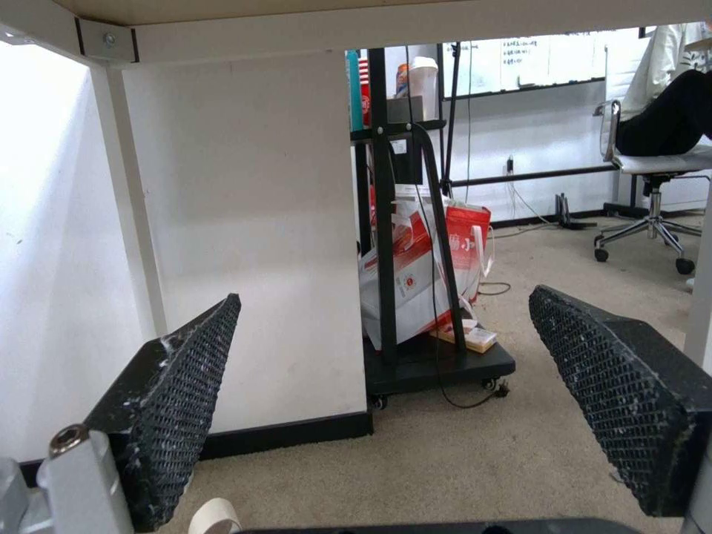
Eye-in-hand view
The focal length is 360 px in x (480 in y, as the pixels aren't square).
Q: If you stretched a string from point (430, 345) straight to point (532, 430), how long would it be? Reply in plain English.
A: approx 320 mm
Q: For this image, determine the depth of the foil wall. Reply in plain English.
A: This photo doesn't show any foil wall.
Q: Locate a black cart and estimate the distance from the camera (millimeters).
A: (437, 363), 1004 mm
